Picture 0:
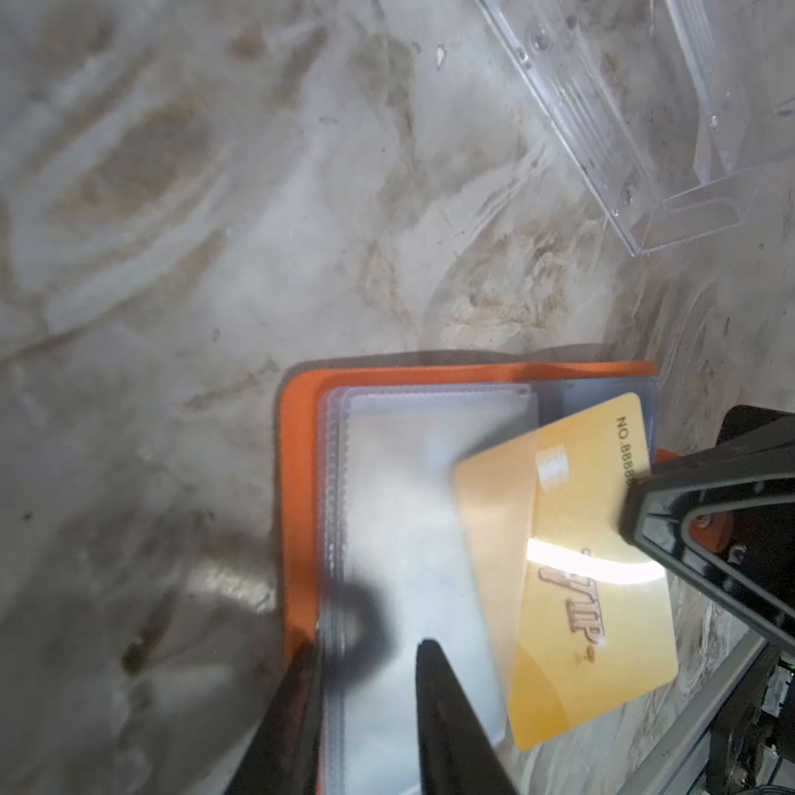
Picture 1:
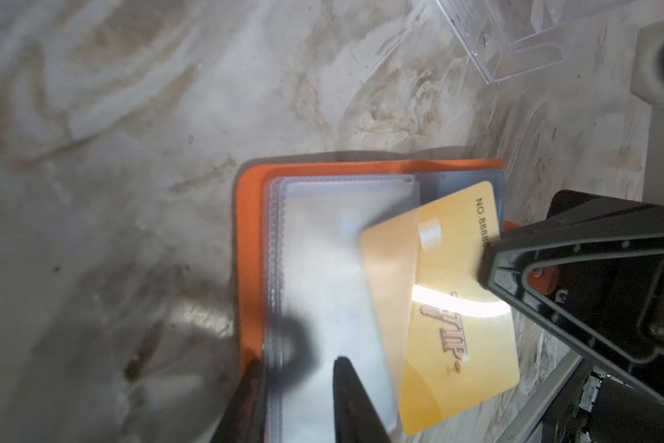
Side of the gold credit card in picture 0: right.
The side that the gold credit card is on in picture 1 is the right.
